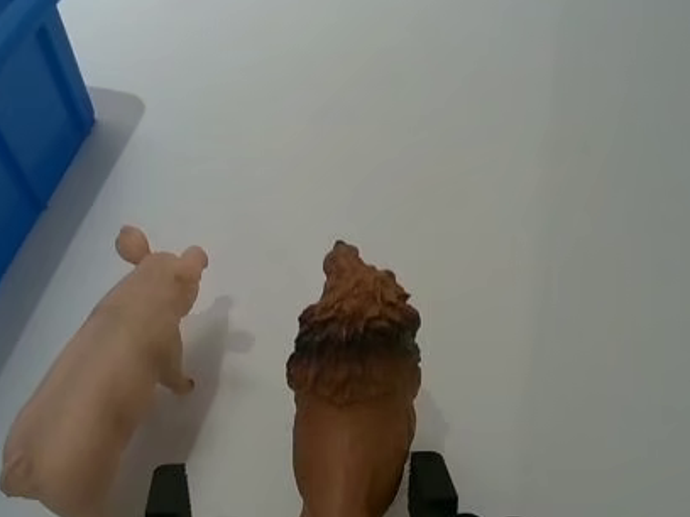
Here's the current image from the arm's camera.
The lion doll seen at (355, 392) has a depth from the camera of 16.4 centimeters.
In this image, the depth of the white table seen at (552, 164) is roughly 28.0 centimeters.
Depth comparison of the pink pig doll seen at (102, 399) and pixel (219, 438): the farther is pixel (219, 438).
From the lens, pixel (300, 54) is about 33.3 centimeters away.
